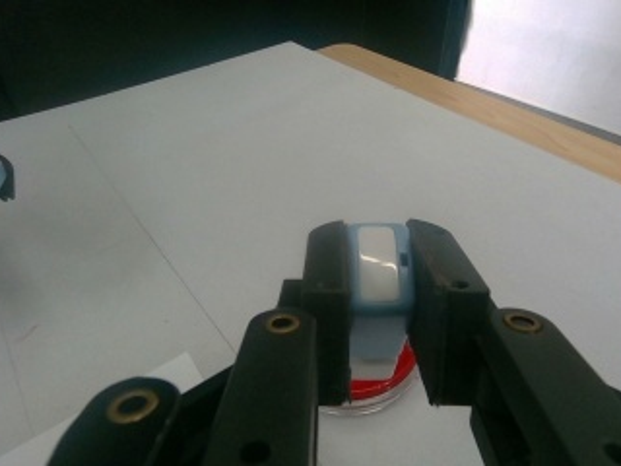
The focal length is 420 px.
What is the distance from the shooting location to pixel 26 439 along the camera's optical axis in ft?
0.643

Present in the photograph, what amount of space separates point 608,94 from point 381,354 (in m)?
1.589

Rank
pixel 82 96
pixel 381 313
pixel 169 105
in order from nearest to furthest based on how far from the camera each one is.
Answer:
1. pixel 381 313
2. pixel 169 105
3. pixel 82 96

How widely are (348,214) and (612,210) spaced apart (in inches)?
7.37

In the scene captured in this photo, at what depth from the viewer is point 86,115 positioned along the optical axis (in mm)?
427

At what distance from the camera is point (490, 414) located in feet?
0.229

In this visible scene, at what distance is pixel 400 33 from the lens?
1.237 m

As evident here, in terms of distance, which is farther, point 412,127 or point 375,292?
point 412,127

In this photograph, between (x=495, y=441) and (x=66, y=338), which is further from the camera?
(x=66, y=338)

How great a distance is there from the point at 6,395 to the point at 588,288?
0.314m

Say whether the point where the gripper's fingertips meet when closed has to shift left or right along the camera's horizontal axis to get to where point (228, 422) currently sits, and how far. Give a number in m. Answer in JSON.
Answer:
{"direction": "left", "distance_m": 0.026}

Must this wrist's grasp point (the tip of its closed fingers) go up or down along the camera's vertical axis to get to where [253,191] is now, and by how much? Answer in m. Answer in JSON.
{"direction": "up", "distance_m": 0.040}

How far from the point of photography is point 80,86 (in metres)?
1.052

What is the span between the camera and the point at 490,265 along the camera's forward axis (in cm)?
25.3

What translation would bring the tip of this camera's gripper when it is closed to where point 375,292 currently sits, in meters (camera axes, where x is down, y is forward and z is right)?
(0.004, -0.024, -0.003)

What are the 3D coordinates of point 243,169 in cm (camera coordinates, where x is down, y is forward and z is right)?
(-5.1, 34.7, -5.4)

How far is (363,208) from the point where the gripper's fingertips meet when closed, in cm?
19.2

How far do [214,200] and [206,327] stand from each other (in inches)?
4.48

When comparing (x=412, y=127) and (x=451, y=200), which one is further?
(x=412, y=127)

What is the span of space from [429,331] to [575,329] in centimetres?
18.5

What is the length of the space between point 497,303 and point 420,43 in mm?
1181

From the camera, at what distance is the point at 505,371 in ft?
0.201

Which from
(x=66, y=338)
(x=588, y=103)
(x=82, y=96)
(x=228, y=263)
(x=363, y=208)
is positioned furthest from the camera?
(x=588, y=103)

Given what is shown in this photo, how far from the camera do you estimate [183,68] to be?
43.96 inches

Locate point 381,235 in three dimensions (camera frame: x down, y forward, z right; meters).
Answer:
(0.001, 0.094, 0.016)

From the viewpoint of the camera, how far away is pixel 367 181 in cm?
32.6

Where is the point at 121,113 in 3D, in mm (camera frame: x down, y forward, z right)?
(-118, 427, -186)
